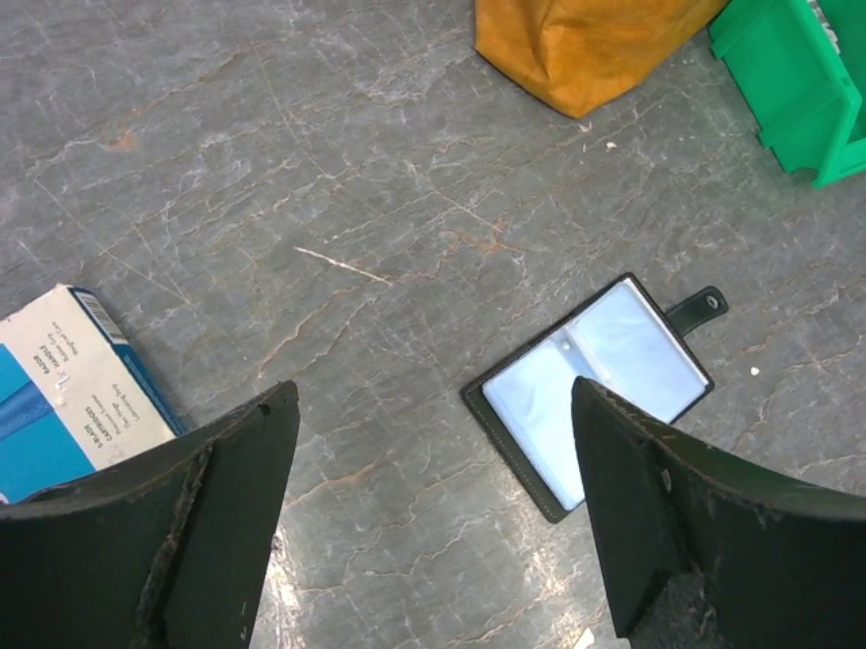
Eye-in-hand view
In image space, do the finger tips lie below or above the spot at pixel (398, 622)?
The finger tips appear above the spot at pixel (398, 622) in the photo.

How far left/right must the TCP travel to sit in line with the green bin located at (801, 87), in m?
I'd say 0.277 m to the right.

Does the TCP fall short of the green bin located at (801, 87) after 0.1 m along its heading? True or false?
True.

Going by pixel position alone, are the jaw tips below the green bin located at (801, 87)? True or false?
True.

